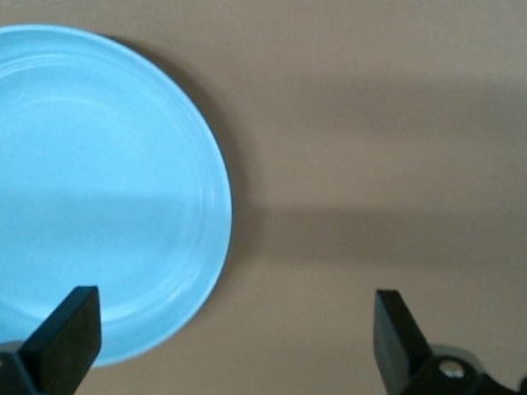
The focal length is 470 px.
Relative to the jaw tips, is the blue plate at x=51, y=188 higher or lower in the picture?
higher

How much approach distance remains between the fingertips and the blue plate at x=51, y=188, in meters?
0.11 m

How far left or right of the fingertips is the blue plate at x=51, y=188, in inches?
left: 5 in

